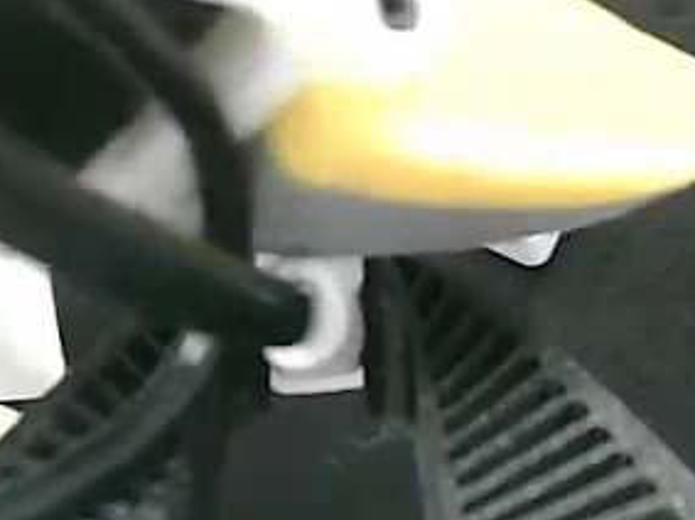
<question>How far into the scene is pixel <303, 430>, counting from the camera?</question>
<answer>Approximately 230 millimeters</answer>
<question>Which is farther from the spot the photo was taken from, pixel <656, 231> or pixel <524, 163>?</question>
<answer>Pixel <656, 231></answer>
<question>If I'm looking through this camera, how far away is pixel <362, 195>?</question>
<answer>Approximately 88 millimeters</answer>
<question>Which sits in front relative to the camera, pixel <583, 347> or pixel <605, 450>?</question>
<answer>Pixel <605, 450></answer>
